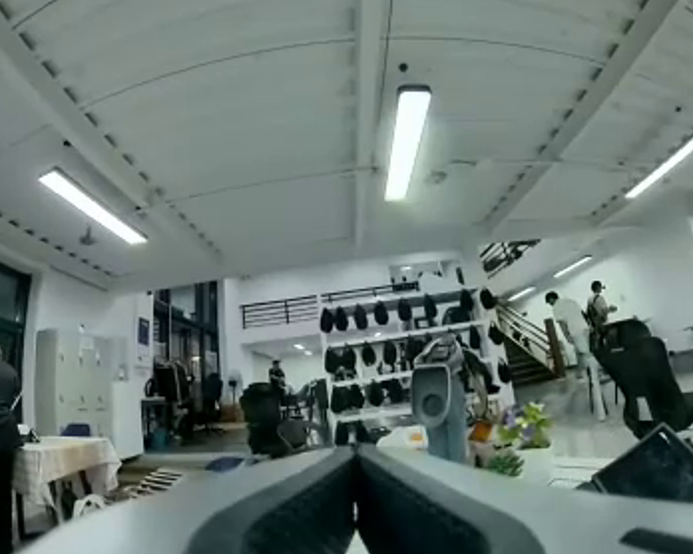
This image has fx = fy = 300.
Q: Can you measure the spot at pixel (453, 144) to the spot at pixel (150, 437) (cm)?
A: Somewhere around 555cm.
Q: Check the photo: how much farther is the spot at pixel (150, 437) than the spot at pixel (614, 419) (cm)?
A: Roughly 125cm.
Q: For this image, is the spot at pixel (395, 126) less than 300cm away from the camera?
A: yep
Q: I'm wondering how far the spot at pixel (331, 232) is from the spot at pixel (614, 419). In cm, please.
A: The distance is about 418cm.
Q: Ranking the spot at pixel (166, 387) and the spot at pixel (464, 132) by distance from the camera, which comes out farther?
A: The spot at pixel (166, 387) sits farther back.
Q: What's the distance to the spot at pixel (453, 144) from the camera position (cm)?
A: Somewhere near 257cm.
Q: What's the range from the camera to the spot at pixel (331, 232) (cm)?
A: The camera is 389cm from the spot at pixel (331, 232).
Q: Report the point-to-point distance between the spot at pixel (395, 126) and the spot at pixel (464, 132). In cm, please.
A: Around 92cm, point to point.
